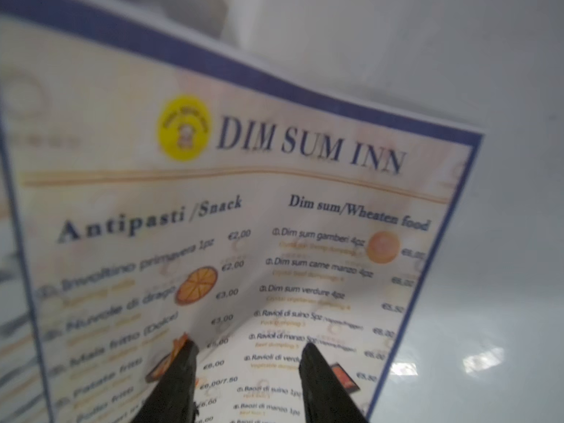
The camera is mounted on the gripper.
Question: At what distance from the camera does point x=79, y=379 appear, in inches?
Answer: around 3.0 in

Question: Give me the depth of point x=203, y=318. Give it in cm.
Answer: around 9.6 cm

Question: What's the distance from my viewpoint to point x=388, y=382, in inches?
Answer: around 4.8 in

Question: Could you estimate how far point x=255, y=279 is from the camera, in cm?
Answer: around 10.4 cm

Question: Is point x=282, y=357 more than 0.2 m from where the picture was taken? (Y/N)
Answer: N

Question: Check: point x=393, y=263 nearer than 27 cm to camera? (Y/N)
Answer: Y

